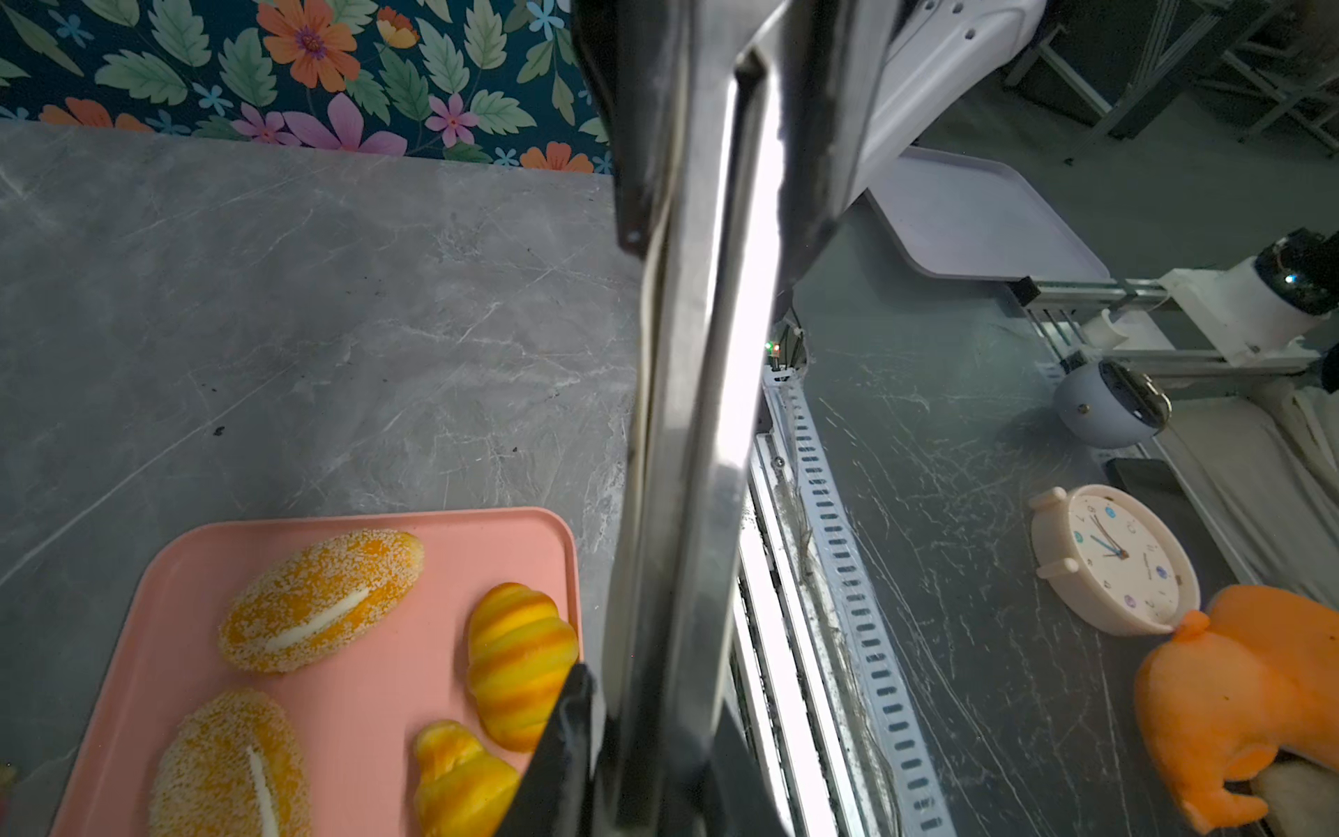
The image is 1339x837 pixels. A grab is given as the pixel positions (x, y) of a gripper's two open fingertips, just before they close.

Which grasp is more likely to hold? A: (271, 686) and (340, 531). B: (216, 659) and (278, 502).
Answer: A

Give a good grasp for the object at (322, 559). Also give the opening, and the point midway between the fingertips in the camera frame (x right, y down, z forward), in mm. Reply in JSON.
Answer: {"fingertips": [[292, 692], [333, 531]], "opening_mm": 90, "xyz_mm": [-204, 106, 291]}

